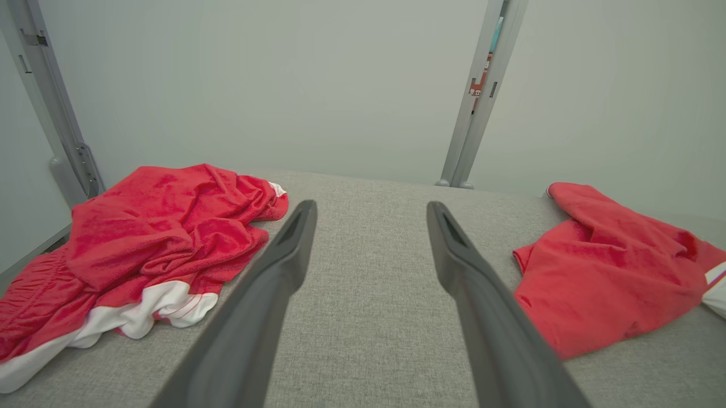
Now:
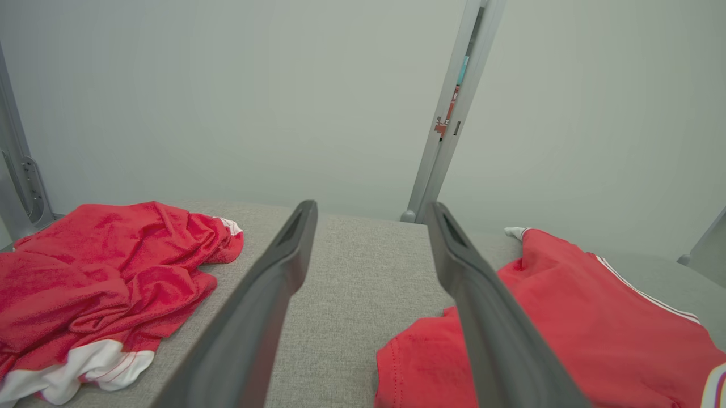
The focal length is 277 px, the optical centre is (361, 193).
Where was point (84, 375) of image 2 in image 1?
[157, 312]
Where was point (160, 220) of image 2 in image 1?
[212, 180]
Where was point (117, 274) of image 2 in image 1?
[179, 225]
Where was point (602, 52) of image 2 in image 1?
out of view
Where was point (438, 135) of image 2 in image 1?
[473, 97]
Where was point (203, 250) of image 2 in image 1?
[254, 207]
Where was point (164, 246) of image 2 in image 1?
[218, 202]
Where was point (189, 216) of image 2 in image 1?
[238, 178]
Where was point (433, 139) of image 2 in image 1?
[467, 102]
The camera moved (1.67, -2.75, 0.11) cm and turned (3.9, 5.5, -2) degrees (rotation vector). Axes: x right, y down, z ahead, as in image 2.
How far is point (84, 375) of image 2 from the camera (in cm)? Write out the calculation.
Same point in image 1: (157, 312)
Lens distortion: too large to triangulate
Estimated depth ≈ 16.3 cm
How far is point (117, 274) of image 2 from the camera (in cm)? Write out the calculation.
Same point in image 1: (179, 225)
Lens distortion: too large to triangulate
Estimated depth ≈ 21.0 cm
